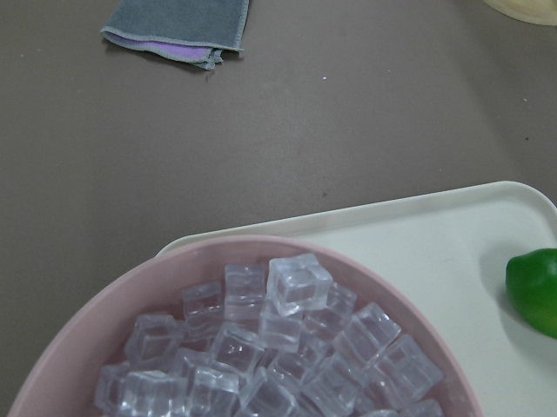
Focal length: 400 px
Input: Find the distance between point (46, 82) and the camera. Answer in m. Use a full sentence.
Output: Point (46, 82) is at a depth of 0.369 m.
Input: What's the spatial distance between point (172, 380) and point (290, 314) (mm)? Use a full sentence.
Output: The straight-line distance between point (172, 380) and point (290, 314) is 69 mm.
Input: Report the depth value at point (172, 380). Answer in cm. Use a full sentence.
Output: Point (172, 380) appears at a camera distance of 19.8 cm.
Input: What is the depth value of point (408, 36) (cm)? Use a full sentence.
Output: Looking through the camera, point (408, 36) is about 39.7 cm away.
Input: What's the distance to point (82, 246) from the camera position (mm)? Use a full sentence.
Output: Point (82, 246) is at a depth of 301 mm.
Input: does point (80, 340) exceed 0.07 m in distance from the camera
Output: Yes
